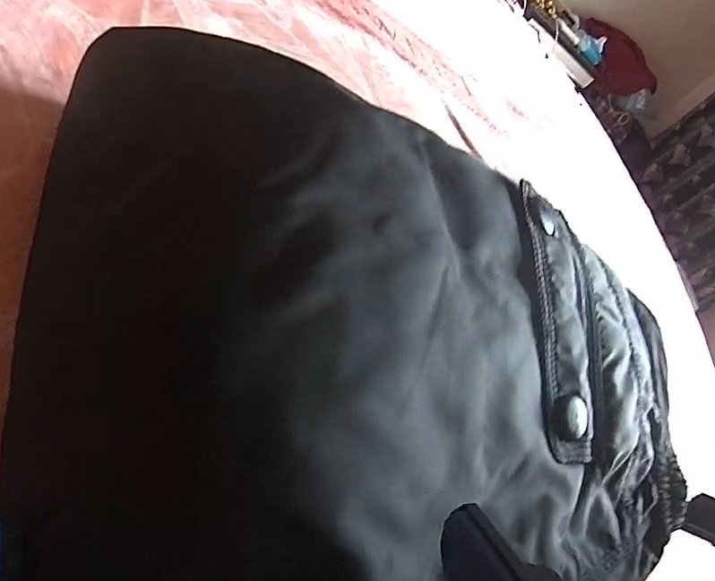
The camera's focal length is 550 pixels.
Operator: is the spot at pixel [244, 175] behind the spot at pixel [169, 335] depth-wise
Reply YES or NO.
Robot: YES
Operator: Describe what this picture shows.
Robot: A black fabric garment with a snap-button tab lies on a pink and white surface, with dark gripper tips at the lower right and assorted items in the background.
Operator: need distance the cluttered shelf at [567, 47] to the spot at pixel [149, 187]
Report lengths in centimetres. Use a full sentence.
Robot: The direct distance between the cluttered shelf at [567, 47] and the spot at pixel [149, 187] works out to 213.9 centimetres.
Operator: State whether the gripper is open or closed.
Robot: Open
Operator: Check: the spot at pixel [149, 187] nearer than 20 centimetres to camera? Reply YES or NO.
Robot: YES
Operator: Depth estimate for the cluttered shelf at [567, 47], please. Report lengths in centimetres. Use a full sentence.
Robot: The scene depth at the cluttered shelf at [567, 47] is 186.4 centimetres.
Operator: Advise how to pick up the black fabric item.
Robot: Pinch a fold and lift gently
